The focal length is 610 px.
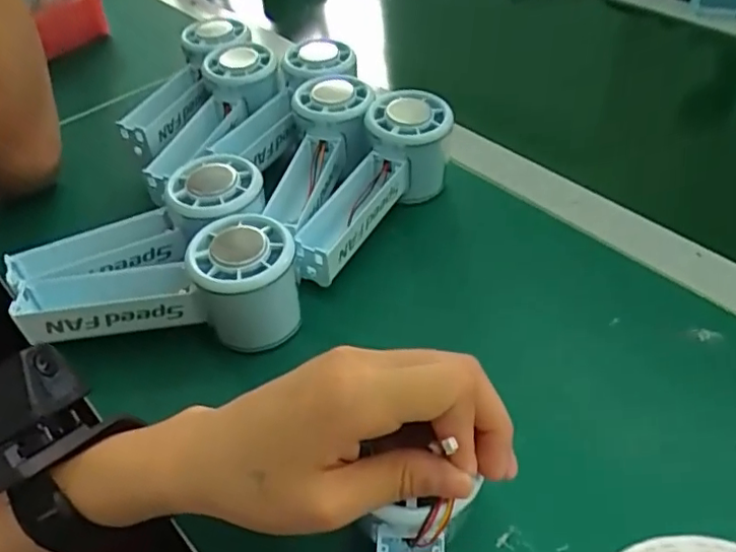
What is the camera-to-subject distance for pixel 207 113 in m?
0.47

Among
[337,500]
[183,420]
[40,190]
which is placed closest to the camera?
[337,500]

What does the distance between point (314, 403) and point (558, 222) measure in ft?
0.92

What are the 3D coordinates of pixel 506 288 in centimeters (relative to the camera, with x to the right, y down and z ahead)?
(11.3, 1.0, 50.3)

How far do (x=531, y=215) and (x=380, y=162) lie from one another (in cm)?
12.2

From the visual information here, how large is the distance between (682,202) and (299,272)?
3.383 feet

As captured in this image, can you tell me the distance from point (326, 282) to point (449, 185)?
131 millimetres

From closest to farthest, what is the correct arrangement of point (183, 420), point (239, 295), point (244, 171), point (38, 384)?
point (38, 384) < point (183, 420) < point (239, 295) < point (244, 171)

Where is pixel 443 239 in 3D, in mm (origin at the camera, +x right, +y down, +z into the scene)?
(58, -28, 475)

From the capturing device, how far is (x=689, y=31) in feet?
2.40

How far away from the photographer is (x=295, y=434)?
8.21 inches

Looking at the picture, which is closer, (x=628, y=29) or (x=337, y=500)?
(x=337, y=500)

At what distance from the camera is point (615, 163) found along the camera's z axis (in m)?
1.05

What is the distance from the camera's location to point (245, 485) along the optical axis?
0.21m

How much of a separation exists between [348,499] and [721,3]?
29.12 inches

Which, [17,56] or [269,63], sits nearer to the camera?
[17,56]

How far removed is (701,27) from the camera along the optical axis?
735mm

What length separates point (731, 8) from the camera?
2.349 feet

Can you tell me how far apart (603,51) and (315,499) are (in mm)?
666

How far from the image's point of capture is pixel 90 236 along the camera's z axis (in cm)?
37.8

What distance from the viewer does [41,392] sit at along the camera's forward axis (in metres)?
0.24

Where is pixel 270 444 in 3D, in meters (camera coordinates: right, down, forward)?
(-0.034, 0.059, 0.213)

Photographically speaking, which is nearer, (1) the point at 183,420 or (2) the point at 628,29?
(1) the point at 183,420
